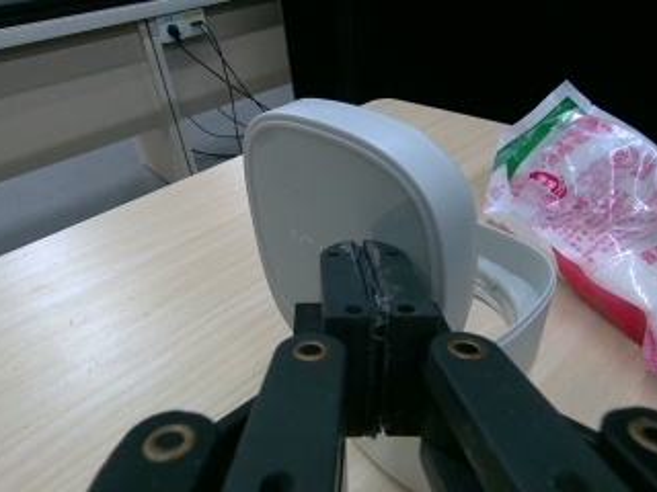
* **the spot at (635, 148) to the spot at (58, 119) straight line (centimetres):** 165
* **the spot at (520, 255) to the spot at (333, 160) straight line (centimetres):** 10
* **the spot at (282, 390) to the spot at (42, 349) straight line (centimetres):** 31
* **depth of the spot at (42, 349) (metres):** 0.30
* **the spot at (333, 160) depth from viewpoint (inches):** 5
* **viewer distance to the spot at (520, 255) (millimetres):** 182
